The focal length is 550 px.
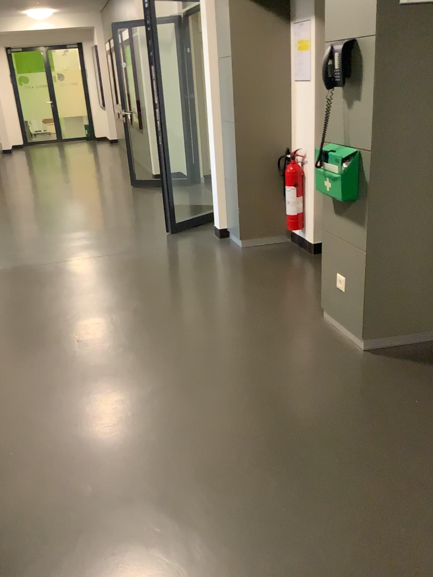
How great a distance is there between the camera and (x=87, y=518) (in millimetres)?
2009

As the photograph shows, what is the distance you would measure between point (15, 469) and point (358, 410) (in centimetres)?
153

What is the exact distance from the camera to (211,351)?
3179 millimetres

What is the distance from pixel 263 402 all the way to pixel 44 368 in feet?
4.18

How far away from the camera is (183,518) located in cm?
198

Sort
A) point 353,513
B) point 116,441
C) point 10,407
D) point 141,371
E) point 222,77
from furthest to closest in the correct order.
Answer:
point 222,77, point 141,371, point 10,407, point 116,441, point 353,513

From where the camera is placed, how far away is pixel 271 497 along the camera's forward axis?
2.05 meters

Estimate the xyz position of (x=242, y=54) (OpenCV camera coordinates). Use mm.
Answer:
(208, -1873, 4396)

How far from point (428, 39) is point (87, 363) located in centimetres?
238

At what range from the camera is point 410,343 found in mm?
3059

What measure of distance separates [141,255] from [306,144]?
1723mm

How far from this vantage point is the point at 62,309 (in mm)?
3884

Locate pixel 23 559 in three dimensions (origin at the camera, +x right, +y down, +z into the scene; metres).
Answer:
(-0.65, 0.92, 1.84)

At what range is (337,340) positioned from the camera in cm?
321

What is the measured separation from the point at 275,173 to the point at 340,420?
287cm

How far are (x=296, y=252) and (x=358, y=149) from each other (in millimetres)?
2057

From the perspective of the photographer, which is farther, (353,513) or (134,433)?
(134,433)

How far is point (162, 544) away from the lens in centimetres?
187

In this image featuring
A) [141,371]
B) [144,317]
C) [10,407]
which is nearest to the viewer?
[10,407]

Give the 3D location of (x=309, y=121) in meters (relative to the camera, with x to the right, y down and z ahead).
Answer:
(0.74, -1.33, 4.38)

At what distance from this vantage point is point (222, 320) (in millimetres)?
3565

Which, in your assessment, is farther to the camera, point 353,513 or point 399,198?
point 399,198

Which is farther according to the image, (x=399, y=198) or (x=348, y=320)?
(x=348, y=320)
